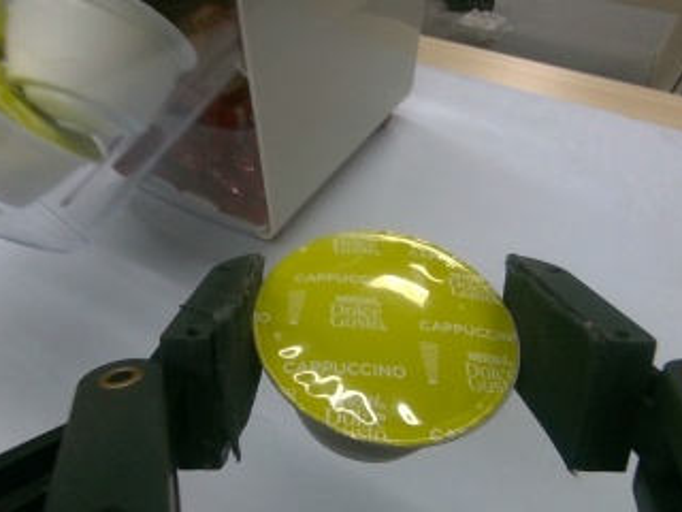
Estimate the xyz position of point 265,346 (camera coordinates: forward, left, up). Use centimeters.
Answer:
(8.6, 1.4, -1.7)

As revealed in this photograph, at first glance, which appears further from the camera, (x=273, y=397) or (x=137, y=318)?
(x=137, y=318)

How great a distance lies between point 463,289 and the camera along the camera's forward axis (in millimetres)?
97

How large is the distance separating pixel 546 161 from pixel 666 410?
0.865 feet

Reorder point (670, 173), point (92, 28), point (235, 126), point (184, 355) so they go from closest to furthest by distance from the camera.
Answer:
1. point (184, 355)
2. point (92, 28)
3. point (235, 126)
4. point (670, 173)

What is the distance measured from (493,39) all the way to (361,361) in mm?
2172

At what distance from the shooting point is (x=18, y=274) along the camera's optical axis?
0.774 feet

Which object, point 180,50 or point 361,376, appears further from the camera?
point 180,50

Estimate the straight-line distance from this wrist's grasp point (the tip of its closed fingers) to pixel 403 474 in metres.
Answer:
0.10

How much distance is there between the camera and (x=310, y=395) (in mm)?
80

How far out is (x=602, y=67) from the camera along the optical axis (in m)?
1.79

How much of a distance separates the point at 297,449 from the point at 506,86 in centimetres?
30.7

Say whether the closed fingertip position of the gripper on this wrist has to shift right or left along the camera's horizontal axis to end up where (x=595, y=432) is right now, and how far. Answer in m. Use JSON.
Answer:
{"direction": "right", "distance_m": 0.031}

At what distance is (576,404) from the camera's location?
7.4cm

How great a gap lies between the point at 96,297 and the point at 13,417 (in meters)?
0.06

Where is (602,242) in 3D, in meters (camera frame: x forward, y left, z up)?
(0.254, -0.143, 0.008)

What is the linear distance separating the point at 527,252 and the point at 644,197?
0.10 meters

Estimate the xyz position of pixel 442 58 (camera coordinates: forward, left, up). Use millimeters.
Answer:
(417, -91, 178)

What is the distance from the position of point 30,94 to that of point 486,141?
26.3 cm

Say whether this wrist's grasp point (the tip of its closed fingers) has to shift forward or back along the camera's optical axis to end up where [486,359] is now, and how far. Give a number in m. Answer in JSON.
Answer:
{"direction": "back", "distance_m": 0.026}

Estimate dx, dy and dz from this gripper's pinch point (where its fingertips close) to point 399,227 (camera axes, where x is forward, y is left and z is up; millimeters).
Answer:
(147, -24, 23)

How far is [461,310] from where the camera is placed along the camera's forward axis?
0.09 m

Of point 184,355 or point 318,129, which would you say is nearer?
point 184,355

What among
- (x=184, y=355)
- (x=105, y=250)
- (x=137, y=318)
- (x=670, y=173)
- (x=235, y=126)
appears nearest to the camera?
(x=184, y=355)

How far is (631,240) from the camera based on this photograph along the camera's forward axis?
255 mm

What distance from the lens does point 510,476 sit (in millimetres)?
175

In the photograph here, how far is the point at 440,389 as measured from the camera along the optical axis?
82 millimetres
